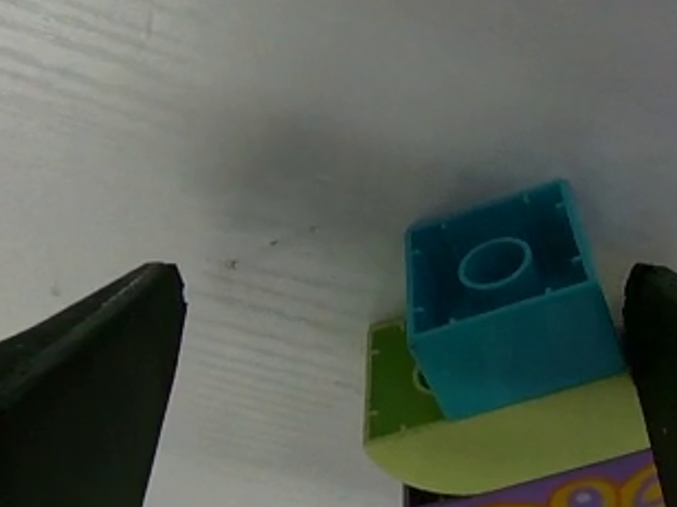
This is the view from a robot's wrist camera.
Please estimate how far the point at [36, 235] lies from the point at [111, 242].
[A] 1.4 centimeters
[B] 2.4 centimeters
A
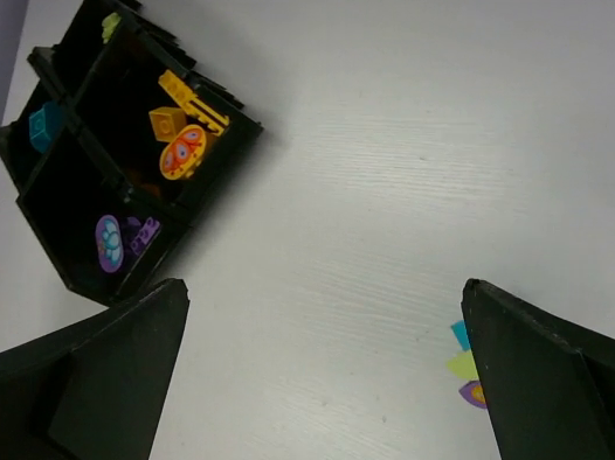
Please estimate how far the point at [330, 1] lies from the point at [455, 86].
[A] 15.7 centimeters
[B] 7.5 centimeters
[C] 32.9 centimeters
A
